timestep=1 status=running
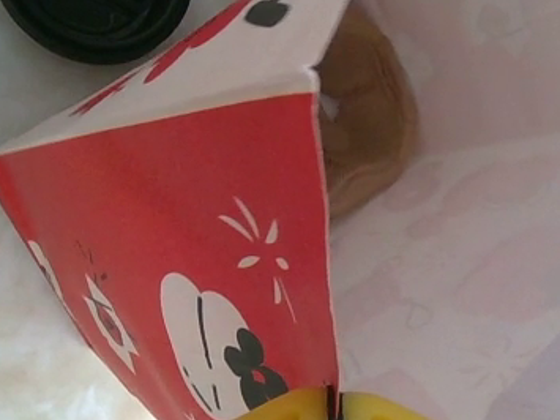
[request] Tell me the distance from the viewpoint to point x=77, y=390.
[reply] 32.4cm
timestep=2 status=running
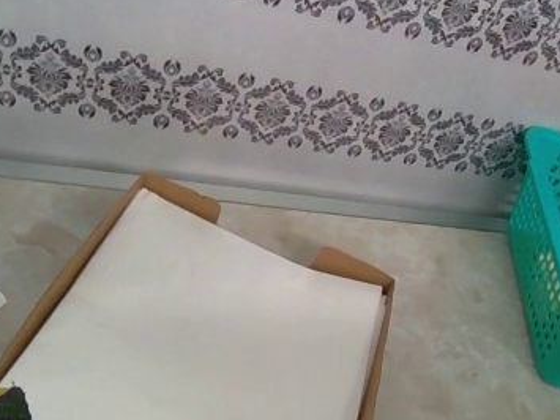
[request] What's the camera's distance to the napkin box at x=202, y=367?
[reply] 39.3cm
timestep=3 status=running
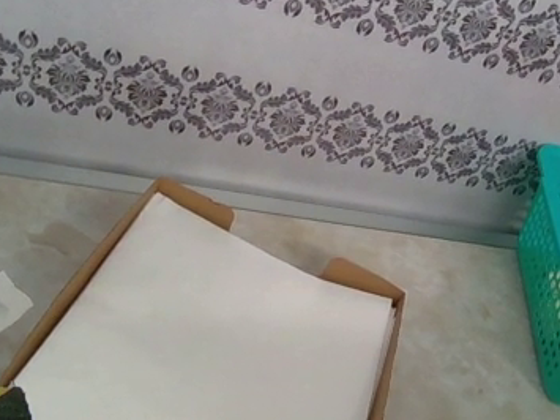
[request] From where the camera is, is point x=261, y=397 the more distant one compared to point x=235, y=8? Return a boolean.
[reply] False
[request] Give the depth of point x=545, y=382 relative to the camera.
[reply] 51.3cm
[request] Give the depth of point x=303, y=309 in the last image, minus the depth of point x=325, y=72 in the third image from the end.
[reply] 10.9cm
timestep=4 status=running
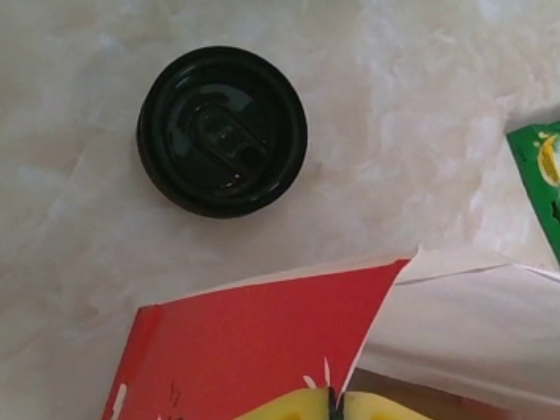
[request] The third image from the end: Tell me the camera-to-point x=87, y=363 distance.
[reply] 37.1cm
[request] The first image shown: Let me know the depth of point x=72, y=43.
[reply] 29.7cm
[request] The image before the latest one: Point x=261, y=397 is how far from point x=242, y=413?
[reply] 1.6cm
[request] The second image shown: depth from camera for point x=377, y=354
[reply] 42.5cm
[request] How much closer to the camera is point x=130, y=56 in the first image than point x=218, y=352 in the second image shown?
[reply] 9.0cm
